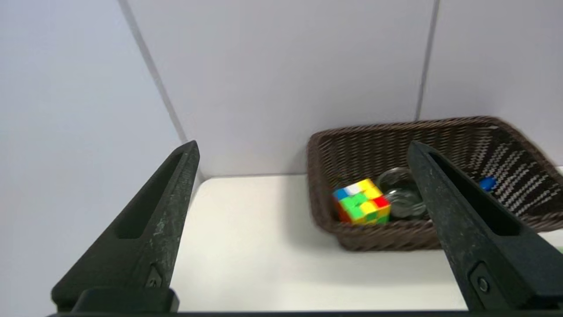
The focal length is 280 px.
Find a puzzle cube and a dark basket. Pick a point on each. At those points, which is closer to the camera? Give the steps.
Puzzle cube: pixel (362, 204), depth ≈ 37.7 cm
Dark basket: pixel (352, 153), depth ≈ 46.9 cm
Compare the depths: 37.7 < 46.9
Closer to the camera: puzzle cube
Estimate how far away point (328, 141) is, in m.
0.461
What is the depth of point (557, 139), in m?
0.433
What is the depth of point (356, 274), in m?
0.379
